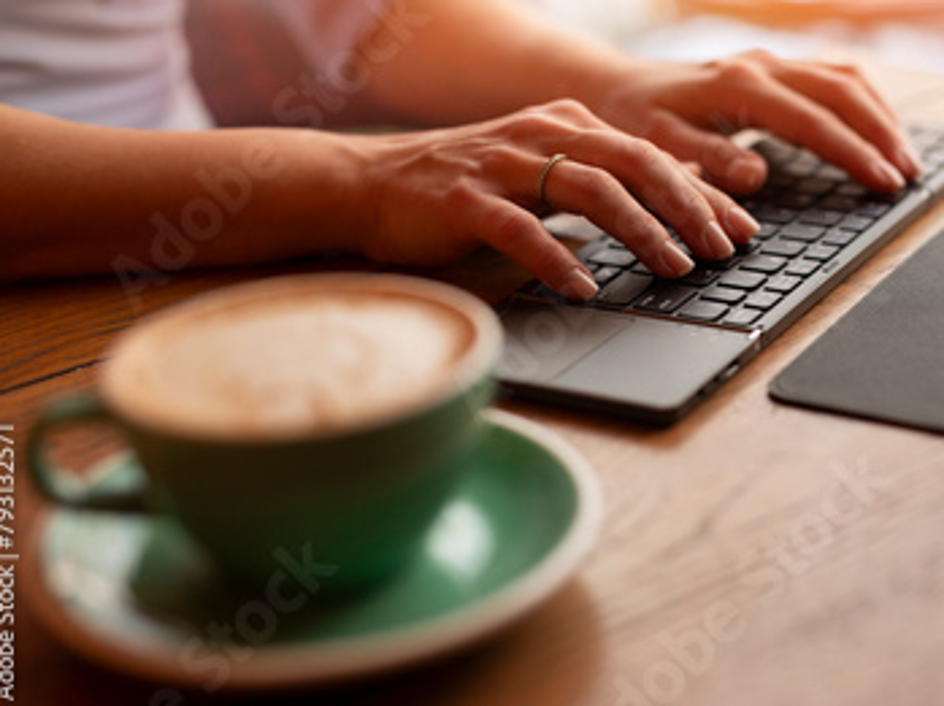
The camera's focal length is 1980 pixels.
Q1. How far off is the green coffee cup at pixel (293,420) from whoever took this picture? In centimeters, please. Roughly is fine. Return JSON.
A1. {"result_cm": 51}

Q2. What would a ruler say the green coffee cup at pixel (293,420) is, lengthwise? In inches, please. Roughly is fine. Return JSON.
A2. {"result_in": 5}

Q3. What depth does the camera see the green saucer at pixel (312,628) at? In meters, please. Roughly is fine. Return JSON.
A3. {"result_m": 0.54}

